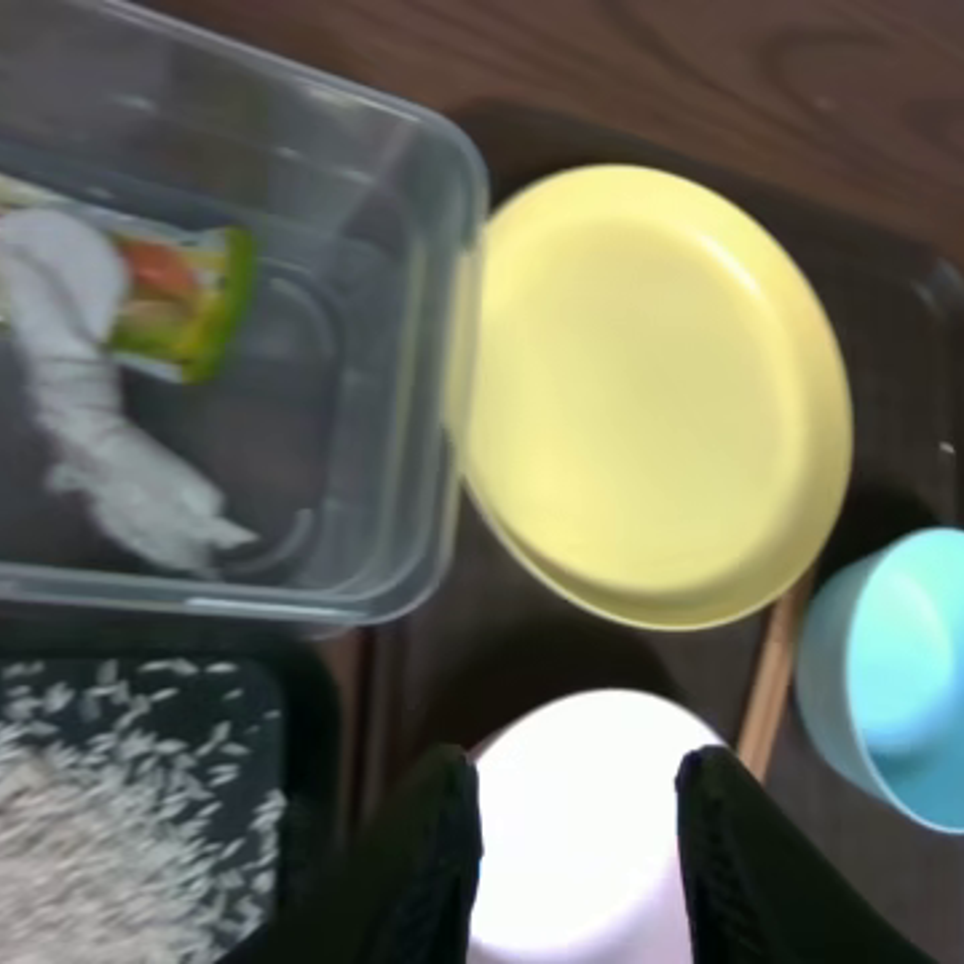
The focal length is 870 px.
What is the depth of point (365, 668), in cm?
29.4
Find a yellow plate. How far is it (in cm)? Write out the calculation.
Position in the image: (660, 427)
Edge pixels: (639, 626), (686, 181)
Size in pixels = sqrt((686 - 639)^2 + (626 - 181)^2) = 447 px
True size: about 18.6 cm
Distance from the camera = focal length * true size / size in pixels = 870 * 18.6 / 447 = 36.2 cm
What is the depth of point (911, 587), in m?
0.389
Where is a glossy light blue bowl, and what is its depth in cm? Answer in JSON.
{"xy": [927, 654], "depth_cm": 40.0}
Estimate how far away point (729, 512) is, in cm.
36.6
